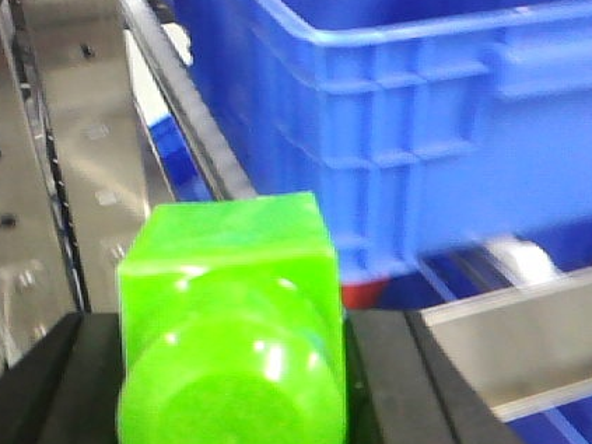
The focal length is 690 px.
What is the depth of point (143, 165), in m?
0.447
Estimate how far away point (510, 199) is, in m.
0.461
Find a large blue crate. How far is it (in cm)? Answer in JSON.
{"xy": [463, 66], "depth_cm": 39.5}
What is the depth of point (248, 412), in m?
0.083
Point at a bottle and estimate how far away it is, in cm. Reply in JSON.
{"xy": [234, 408], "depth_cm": 8.3}
